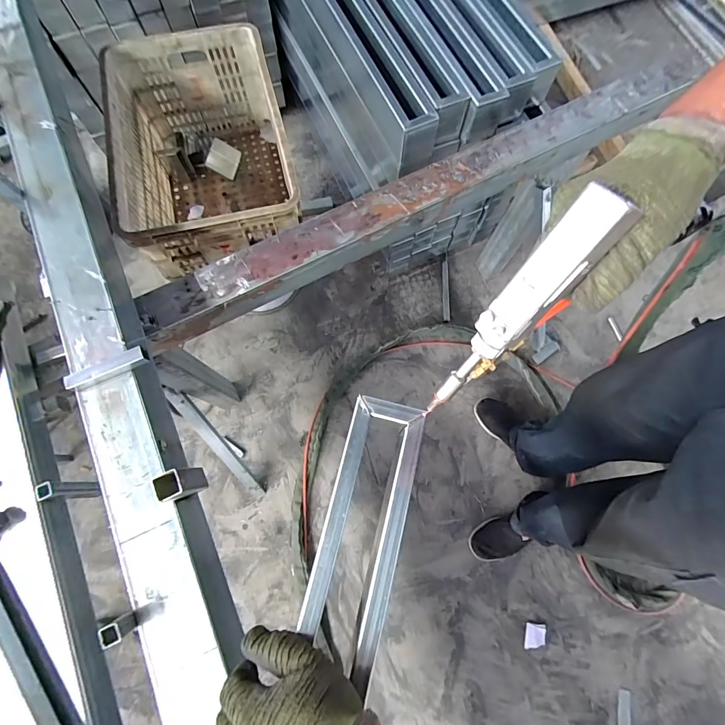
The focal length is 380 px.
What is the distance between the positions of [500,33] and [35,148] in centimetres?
95.1

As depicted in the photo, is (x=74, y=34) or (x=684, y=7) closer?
(x=74, y=34)

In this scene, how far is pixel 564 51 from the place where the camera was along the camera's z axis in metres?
1.678

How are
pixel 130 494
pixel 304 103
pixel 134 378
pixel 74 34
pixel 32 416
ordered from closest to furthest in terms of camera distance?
pixel 130 494, pixel 134 378, pixel 32 416, pixel 74 34, pixel 304 103

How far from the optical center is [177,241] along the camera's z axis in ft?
2.437

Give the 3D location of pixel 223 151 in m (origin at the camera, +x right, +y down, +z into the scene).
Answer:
(-0.385, -0.582, 1.041)

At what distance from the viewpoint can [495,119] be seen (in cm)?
86.6

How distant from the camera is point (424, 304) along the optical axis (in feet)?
4.483

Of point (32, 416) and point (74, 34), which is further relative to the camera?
point (74, 34)

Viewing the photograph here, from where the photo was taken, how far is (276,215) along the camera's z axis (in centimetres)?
73.4

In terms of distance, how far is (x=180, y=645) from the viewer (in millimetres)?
427

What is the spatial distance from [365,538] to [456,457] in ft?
1.252

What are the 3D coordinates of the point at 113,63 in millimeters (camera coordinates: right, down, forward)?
(-548, -658, 831)

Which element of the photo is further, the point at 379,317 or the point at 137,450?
the point at 379,317

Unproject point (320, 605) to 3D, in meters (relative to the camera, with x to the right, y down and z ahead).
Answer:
(-0.040, 0.231, 0.359)

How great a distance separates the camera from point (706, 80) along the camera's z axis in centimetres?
27.8

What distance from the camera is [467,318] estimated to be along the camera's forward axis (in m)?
1.357

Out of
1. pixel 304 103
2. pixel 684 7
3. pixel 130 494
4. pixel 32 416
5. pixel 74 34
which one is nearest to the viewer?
pixel 130 494

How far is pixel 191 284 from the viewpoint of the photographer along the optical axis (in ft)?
2.172

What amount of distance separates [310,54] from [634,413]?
1489mm

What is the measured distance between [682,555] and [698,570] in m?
0.021

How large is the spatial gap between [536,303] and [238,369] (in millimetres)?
1131

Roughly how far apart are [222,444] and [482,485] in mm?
802
